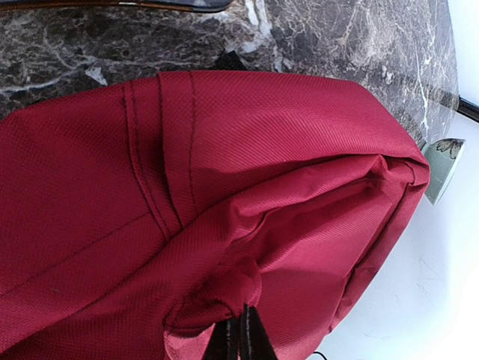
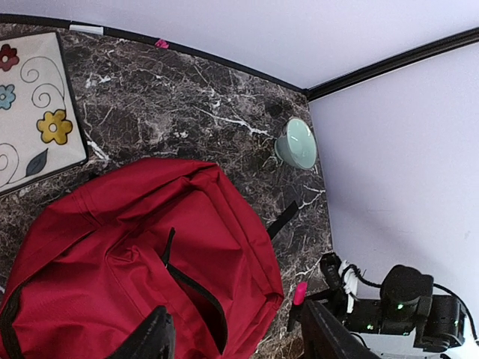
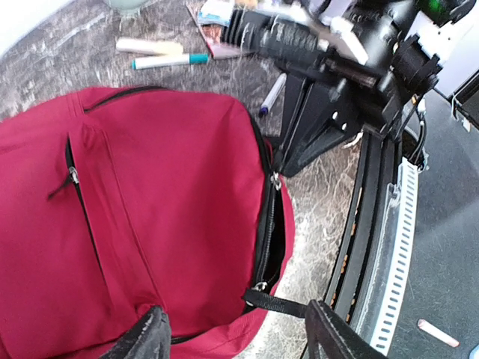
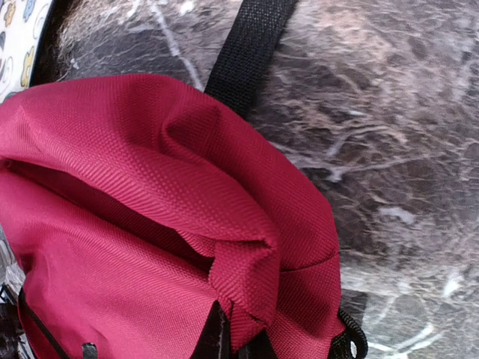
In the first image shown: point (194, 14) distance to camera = 7.9 centimeters.
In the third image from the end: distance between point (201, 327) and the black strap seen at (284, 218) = 31.3 centimeters.
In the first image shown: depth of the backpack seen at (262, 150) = 10.1 centimeters.
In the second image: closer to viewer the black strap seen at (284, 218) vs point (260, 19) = Point (260, 19).
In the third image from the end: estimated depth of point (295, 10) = 40.6 centimeters.
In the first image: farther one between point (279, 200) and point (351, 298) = Point (351, 298).
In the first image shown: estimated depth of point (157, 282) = 8.7 centimeters.
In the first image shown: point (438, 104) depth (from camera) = 30.2 centimeters.
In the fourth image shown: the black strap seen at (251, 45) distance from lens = 9.8 centimeters.
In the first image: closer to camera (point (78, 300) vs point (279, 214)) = Point (78, 300).
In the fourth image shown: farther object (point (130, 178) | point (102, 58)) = Point (102, 58).
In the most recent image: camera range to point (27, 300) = 15.6 centimeters.
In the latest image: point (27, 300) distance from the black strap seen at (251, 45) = 25.4 centimeters.
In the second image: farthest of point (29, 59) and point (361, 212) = Point (361, 212).
